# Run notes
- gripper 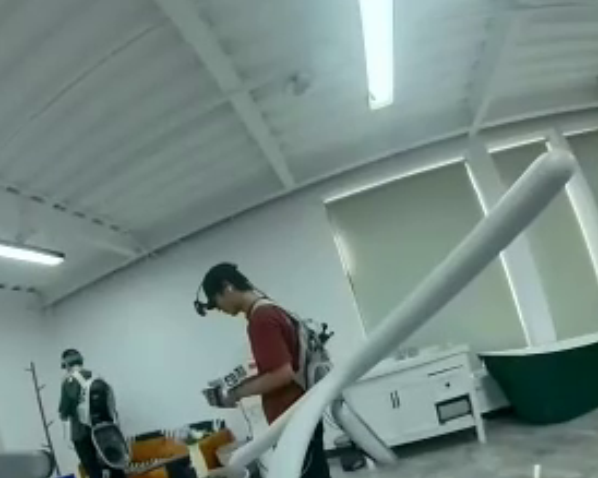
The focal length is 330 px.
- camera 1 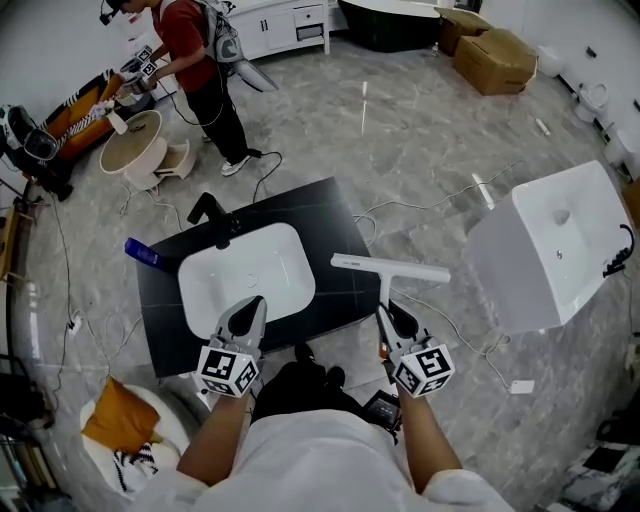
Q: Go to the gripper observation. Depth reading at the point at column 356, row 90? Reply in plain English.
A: Roughly 271 centimeters.
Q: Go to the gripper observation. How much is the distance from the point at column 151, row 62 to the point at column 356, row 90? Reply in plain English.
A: About 155 centimeters, straight-line.
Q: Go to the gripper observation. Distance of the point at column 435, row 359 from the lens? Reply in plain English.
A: 240 centimeters.
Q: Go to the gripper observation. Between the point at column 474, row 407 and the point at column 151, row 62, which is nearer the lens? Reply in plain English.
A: The point at column 151, row 62, I think.
